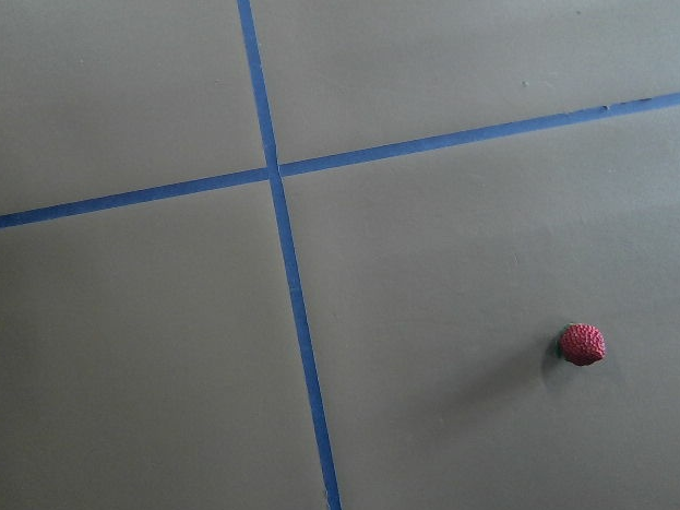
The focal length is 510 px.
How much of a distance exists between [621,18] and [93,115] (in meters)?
0.42

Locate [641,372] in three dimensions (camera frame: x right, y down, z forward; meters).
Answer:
(0.232, 0.091, 0.390)

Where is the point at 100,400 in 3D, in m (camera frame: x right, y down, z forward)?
(-0.183, 0.111, 0.388)

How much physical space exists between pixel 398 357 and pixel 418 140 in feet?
0.55

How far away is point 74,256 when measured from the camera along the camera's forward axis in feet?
1.28

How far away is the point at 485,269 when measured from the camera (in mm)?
392

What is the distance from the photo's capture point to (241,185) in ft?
1.29

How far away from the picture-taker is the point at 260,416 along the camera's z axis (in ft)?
1.27

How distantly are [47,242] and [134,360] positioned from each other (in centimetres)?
11.4

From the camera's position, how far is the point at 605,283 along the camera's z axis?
1.287 feet

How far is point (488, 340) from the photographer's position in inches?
15.37

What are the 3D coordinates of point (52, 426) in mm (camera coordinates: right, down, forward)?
(-220, 132, 387)

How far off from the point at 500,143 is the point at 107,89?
0.31 m

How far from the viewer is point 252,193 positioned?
39.4cm

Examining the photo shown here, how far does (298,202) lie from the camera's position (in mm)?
393

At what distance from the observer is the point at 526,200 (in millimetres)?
394

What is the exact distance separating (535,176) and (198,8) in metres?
0.29

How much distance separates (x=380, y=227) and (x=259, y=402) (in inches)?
6.43
